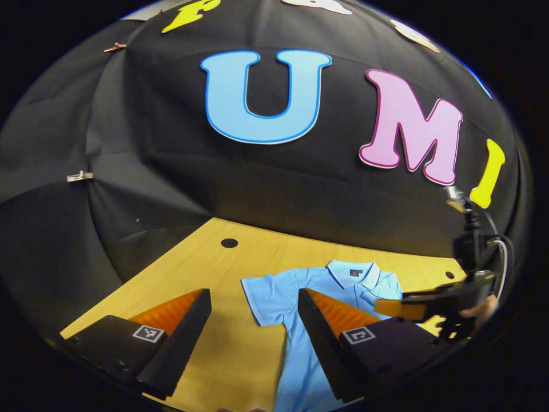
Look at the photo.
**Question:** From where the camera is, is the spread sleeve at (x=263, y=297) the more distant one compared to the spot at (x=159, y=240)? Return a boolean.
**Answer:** False

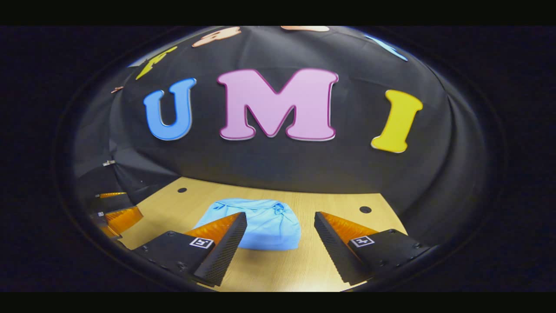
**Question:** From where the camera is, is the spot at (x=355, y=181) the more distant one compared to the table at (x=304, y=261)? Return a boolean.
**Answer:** True

